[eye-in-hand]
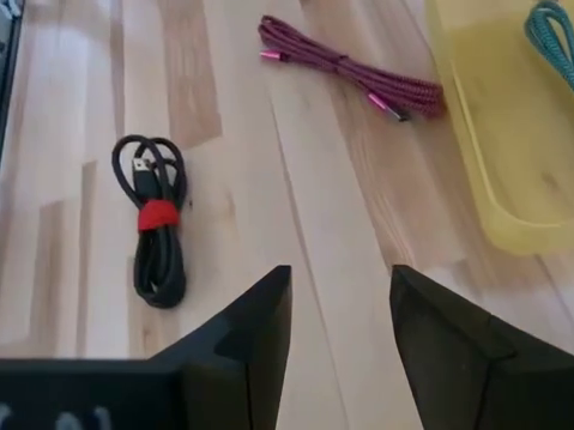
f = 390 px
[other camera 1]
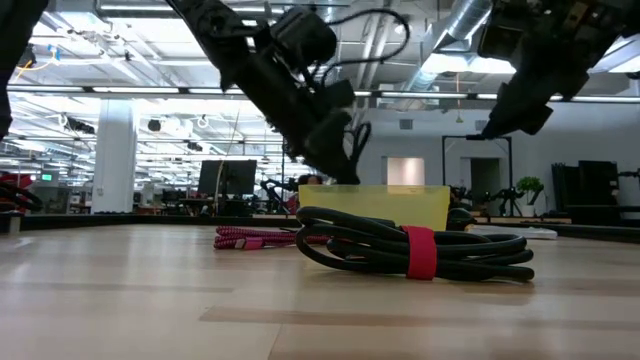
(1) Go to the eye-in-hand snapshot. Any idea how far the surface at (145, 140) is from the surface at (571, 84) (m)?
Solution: 0.280m
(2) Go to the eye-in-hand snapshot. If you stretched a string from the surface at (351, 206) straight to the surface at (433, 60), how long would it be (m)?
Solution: 0.121m
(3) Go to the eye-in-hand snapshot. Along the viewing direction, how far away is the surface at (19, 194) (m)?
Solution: 0.353m
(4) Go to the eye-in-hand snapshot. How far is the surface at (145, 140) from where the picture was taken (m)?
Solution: 0.290m
